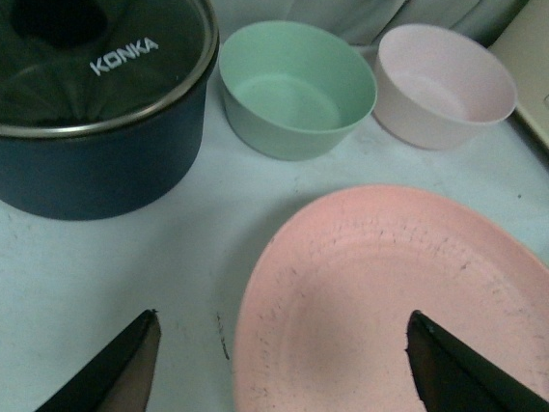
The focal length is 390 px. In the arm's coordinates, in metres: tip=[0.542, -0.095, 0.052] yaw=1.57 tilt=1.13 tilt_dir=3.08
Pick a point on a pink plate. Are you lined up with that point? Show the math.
Pink plate: pixel (367, 284)
Where the gripper would land, going straight down: (217, 402)
Error right in the image ≈ 0.090 m
Error up in the image ≈ 0.072 m
Image right, in the arm's axes = (cos(yaw), sin(yaw)) = (cos(1.57), sin(1.57)) = (0.001, 1.000)
Image up, in the arm's axes = (-sin(yaw), cos(yaw)) = (-1.000, 0.001)
Move = error right * image right + error up * image up = 0.090 * (0.001, 1.000) + 0.072 * (-1.000, 0.001) = (-0.072, 0.090) m
New position = tip + move = (0.542, -0.095) + (-0.072, 0.090) = (0.470, -0.005) m
Distance to move = sqrt((-0.072)^2 + 0.090^2) = 0.115 m
Lined up (within 0.02 m)? 0.115 >= 0.02, so no
